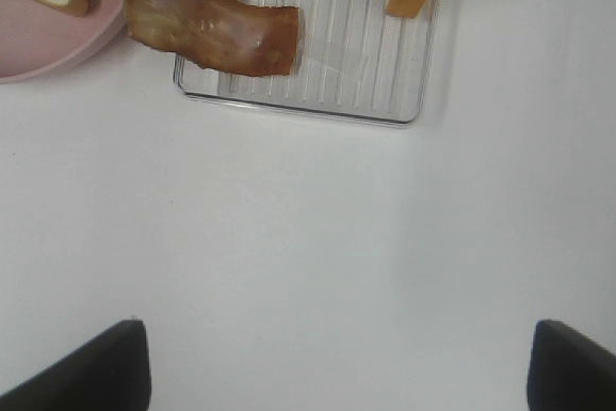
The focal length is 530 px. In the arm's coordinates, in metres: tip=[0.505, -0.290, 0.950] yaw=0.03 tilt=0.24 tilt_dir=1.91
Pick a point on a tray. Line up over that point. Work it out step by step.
Tray: at (365, 60)
Where the gripper would land: (358, 227)
Gap right in the picture ≈ 0.002 m
Gap up in the picture ≈ 0.101 m
Picture right, in the arm's axes = (cos(yaw), sin(yaw)) = (cos(0.03), sin(0.03)) = (1.000, 0.030)
Picture up, in the arm's axes = (-sin(yaw), cos(yaw)) = (-0.030, 1.000)
Move = gap right · picture right + gap up · picture up = 0.002 · (1.000, 0.030) + 0.101 · (-0.030, 1.000) = (-0.001, 0.101) m
Goal = tip + move = (0.505, -0.290) + (-0.001, 0.101) = (0.504, -0.189) m
Distance to move = √((-0.001)² + 0.101²) = 0.101 m
Lined up before the move (within 0.02 m)? 0.101 ≥ 0.02, so no
